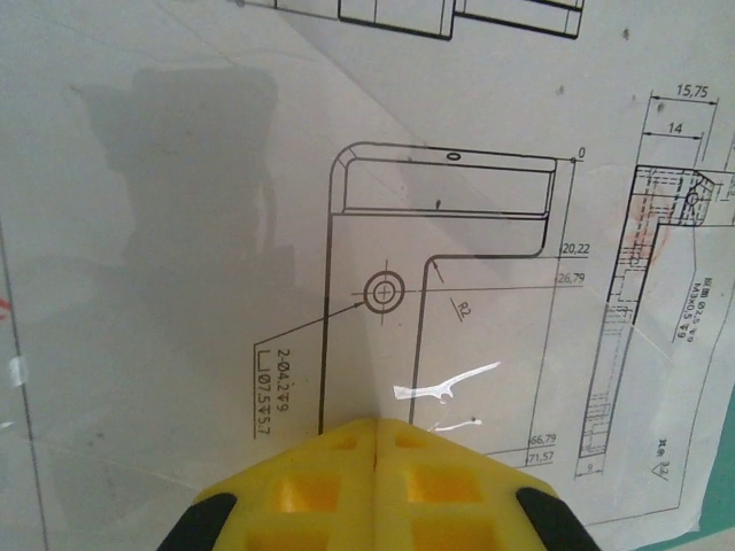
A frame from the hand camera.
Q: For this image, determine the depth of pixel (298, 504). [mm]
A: 70 mm
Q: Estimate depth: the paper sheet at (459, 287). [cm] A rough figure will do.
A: 9 cm
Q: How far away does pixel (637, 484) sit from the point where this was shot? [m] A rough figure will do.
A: 0.13 m
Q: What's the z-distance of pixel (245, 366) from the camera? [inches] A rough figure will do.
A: 3 in
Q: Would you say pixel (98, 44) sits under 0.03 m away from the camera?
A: no
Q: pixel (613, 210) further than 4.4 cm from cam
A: yes
